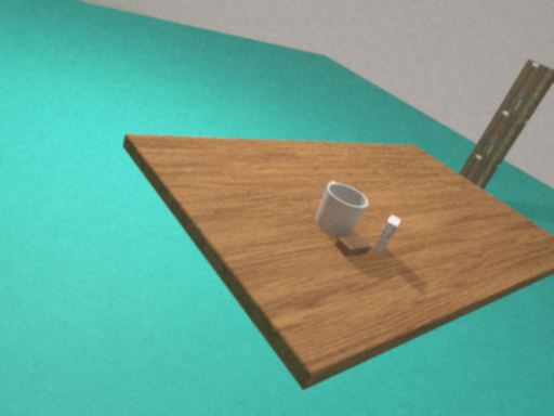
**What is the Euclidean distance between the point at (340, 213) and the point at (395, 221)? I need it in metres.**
0.096 metres

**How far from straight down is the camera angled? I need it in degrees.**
62°

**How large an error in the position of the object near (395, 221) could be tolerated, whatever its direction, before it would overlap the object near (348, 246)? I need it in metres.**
0.023 metres

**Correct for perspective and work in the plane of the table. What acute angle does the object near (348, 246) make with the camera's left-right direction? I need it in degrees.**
33°

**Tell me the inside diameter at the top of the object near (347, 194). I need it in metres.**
0.070 metres

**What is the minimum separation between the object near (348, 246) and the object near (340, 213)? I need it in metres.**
0.017 metres

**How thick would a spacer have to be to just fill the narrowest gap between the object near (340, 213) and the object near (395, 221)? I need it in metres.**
0.043 metres

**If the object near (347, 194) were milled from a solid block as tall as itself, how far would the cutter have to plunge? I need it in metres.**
0.058 metres

